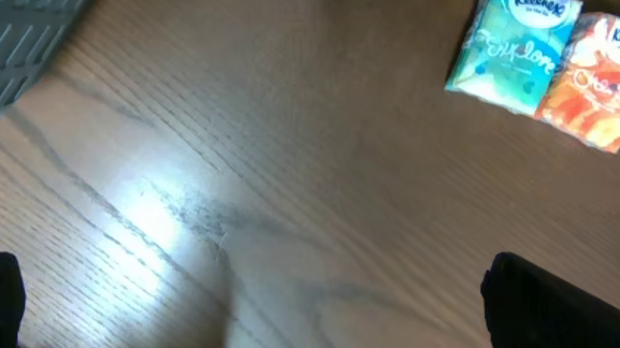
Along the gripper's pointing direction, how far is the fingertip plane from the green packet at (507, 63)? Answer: 19.8cm
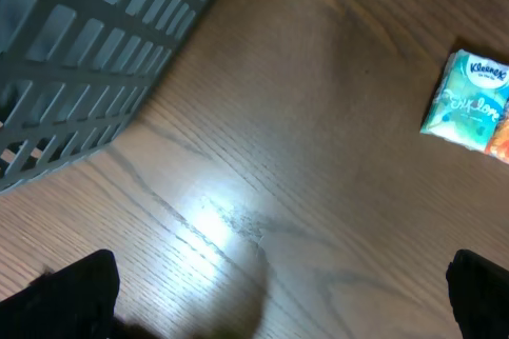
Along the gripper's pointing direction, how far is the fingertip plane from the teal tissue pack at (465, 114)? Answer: 19.8cm
